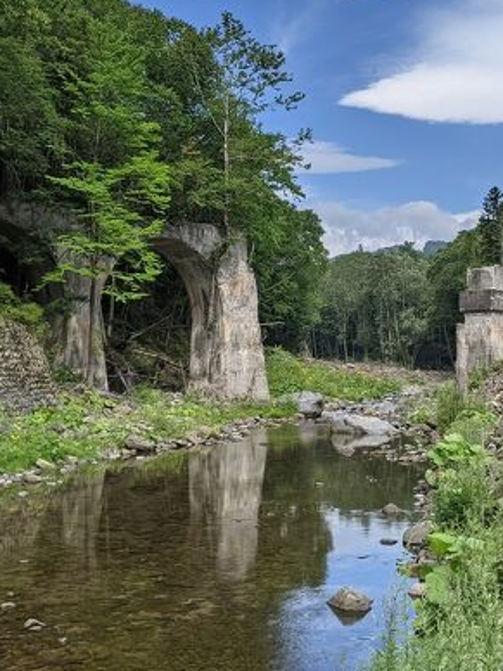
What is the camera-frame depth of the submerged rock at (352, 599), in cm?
596.9
